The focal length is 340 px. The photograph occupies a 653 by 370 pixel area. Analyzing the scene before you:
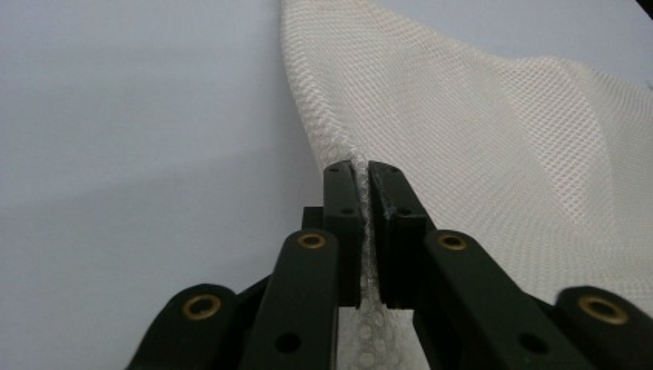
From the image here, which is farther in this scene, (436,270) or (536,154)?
(536,154)

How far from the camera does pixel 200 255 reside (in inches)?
5.63

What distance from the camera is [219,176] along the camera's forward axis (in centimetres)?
16.0

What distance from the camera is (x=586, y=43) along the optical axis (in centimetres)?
36.5

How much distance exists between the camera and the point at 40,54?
15.6 centimetres

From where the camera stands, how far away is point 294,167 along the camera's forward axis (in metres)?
0.175

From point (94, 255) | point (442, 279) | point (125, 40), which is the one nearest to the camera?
point (442, 279)

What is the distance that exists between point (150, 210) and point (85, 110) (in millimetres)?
58

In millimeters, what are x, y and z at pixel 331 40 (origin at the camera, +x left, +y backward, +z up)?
(-3, -209, 90)

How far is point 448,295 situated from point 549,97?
263 millimetres

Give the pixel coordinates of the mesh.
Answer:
[478,116]

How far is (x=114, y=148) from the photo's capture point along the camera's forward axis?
150 millimetres

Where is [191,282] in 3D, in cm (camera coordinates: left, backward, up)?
(5.6, -13.8, -4.0)

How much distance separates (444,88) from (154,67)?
0.186 meters

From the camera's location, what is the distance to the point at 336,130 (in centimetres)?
13.4

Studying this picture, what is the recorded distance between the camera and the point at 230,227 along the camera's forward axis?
15.2 centimetres

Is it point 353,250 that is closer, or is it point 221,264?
point 353,250

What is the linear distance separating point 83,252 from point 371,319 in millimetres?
116
